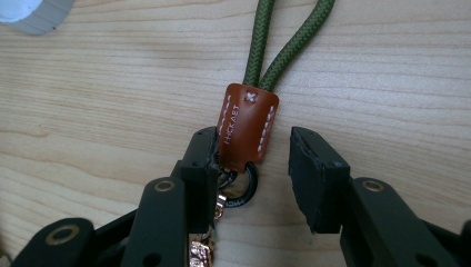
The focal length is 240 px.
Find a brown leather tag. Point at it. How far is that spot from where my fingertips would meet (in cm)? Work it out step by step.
Where the fingertips would meet: pixel (254, 147), depth ≈ 11.2 cm
Brown leather tag: pixel (250, 102), depth ≈ 10.6 cm
Ahead = object depth - fingertip depth = 10.6 - 11.2 = -0.6 cm
Right of the fingertips ≈ -0.2 cm
Down from the fingertips ≈ -2.0 cm
Straight-line distance = √(ahead² + right² + down²) = √((-0.6)² + (-0.2)² + (-2.0)²) = 2.1 cm
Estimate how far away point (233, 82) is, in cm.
12.0
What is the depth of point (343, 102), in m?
0.11
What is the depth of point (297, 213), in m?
0.11
